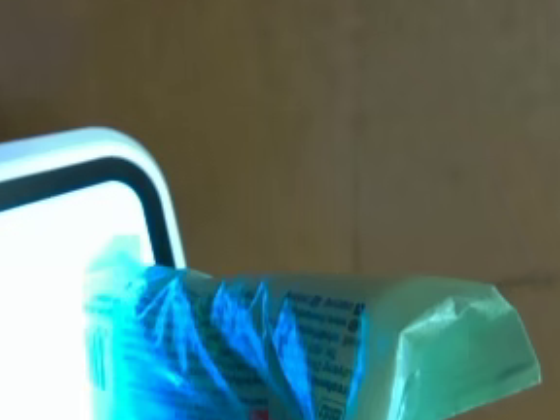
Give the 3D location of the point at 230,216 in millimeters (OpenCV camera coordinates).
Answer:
(-19, 3, 253)

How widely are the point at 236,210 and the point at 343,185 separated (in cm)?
4.4

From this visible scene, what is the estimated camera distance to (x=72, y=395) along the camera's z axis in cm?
14.9

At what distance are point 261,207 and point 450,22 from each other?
0.10m

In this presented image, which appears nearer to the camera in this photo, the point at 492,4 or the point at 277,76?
the point at 492,4

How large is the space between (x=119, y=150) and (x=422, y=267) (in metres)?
0.13

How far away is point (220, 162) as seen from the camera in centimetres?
24.7

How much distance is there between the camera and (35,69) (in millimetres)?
254

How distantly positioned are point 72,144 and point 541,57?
15.4cm

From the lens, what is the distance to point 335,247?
0.25 metres

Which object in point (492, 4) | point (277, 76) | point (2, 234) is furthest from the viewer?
point (277, 76)

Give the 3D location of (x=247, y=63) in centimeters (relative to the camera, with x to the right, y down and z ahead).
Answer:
(-1.1, -5.3, 23.4)

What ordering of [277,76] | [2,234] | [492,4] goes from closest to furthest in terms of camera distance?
[2,234], [492,4], [277,76]

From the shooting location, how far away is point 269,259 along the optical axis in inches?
10.01

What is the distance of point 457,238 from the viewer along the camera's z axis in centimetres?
23.5

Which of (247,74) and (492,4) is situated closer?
(492,4)

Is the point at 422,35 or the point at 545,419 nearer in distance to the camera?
the point at 422,35

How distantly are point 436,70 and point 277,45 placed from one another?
0.188ft

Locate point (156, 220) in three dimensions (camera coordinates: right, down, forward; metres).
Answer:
(-0.032, 0.003, 0.172)

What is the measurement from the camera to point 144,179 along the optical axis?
0.17m

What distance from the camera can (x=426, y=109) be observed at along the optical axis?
0.736ft

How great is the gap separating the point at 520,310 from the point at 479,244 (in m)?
0.03

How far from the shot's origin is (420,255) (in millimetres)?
240
